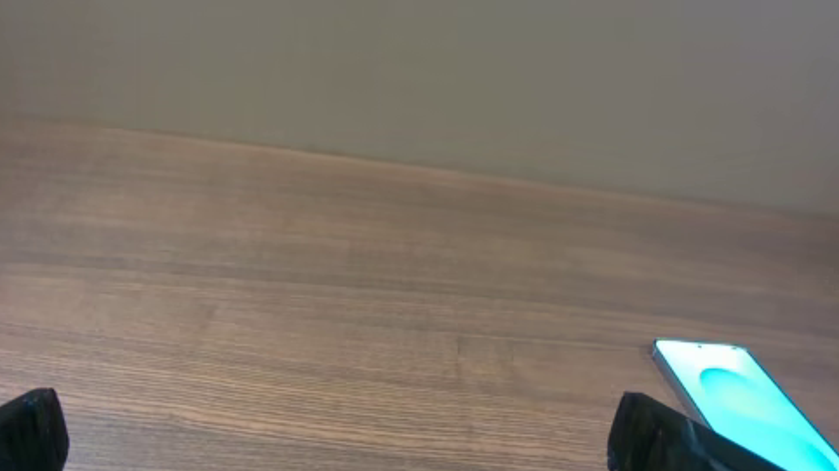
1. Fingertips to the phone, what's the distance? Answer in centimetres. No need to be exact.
36 cm
